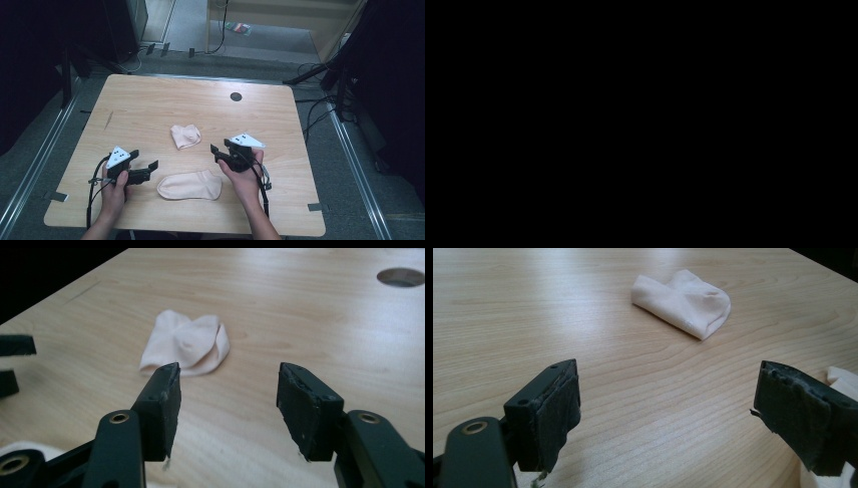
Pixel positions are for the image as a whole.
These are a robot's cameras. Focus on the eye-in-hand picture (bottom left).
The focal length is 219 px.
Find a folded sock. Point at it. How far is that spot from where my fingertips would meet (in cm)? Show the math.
Where the fingertips would meet: at (229, 380), depth ≈ 11.2 cm
Folded sock: at (187, 348), depth ≈ 21.8 cm
Forward = object depth − fingertip depth = 21.8 − 11.2 = 10.6 cm
Right of the fingertips ≈ -3.3 cm
Down from the fingertips ≈ -2.6 cm
Distance = √(forward² + right² + down²) = √(10.6² + (-3.3)² + (-2.6)²) = 11.4 cm
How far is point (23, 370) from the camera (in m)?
0.28
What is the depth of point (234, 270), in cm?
35.9
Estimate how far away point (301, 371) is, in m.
0.09
